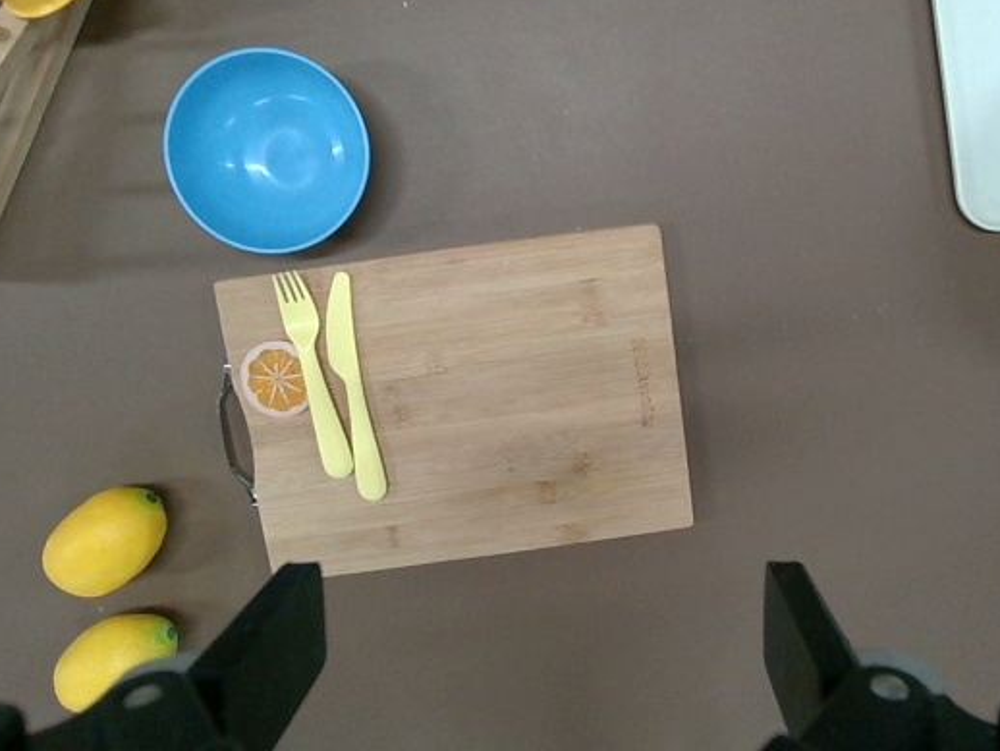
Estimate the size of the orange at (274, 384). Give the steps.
Real size ≈ 5.7 cm
Endpoints: (274, 340), (274, 416)
Size in the image = 416 − 340 = 76 px
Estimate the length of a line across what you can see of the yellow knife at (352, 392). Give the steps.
Real size ≈ 16.6 cm
Endpoints: (332, 282), (372, 498)
Size in the image = √((372 − 332)² + (498 − 282)²) = 220 px
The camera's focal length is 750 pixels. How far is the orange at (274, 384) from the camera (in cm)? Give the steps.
Depth = focal length × real size / size in the image = 750 × 5.7 / 76 = 56.2 cm
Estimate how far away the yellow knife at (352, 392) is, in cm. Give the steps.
Depth = focal length × real size / size in the image = 750 × 16.6 / 220 = 56.6 cm
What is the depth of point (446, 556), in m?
0.578
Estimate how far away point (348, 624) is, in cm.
59.5
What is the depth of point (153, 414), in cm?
56.8
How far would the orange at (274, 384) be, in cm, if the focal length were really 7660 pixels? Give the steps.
Depth = focal length × real size / size in the image = 7660 × 5.7 / 76 = 574.5 cm
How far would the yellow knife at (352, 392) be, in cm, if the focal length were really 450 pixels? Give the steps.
Depth = focal length × real size / size in the image = 450 × 16.6 / 220 = 34.0 cm
